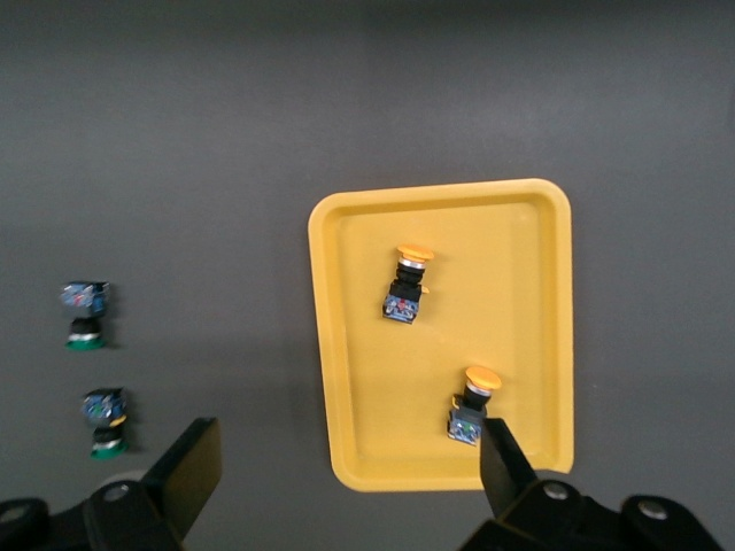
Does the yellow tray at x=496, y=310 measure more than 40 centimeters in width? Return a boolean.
false
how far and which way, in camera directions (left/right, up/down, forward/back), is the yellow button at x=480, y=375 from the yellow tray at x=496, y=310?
left 2.0 centimeters / down 7.0 centimeters / back 1.1 centimeters
